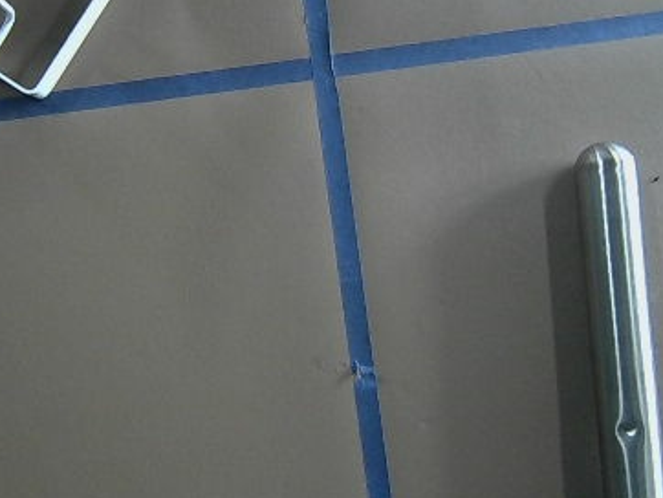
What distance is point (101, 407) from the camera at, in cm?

36.3 centimeters

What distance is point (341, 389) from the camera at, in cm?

36.8 centimeters

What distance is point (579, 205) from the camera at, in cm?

36.8 centimeters

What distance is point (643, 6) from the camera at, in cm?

37.2 centimeters

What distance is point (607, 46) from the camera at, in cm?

37.1 centimeters

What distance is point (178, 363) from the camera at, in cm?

36.4 centimeters

